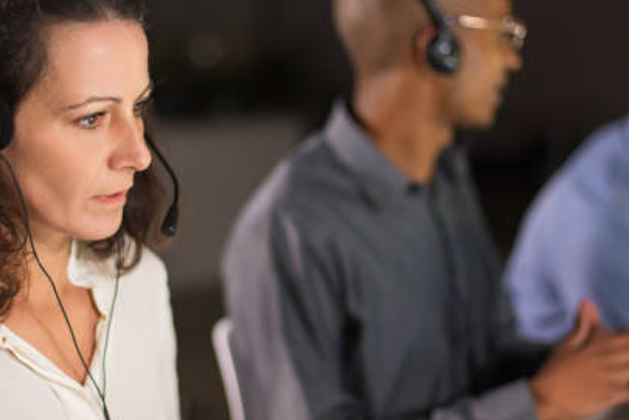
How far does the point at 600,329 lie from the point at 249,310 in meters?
0.59

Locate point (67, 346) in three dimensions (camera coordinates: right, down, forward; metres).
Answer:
(-0.30, 0.16, 1.21)

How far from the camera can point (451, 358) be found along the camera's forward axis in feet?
6.25

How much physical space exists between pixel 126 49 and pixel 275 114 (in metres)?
5.14

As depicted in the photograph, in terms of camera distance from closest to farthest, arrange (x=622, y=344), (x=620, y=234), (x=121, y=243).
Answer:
(x=121, y=243) < (x=622, y=344) < (x=620, y=234)

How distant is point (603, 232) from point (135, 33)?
4.82 ft

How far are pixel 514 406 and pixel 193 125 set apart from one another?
4376mm

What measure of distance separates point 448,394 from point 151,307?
75cm

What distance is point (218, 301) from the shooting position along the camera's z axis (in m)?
5.49

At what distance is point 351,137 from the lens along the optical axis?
6.19 feet

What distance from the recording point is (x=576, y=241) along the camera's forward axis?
7.59 ft

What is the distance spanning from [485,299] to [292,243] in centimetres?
49

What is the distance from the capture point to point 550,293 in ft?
7.91

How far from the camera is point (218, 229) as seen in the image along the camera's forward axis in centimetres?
590

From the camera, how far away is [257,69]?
20.8 ft

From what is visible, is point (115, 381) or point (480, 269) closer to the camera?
point (115, 381)

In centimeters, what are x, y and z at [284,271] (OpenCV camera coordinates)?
(-5, 11, 173)

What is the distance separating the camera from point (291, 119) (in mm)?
6284

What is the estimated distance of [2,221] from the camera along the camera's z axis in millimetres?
1125

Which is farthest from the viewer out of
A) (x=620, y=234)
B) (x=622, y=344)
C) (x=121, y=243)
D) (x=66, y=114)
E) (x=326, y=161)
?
(x=620, y=234)

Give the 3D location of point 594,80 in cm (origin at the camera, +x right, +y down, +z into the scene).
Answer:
(136, -63, 493)

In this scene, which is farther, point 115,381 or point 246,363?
point 246,363

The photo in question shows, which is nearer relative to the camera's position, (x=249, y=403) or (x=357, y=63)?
(x=249, y=403)
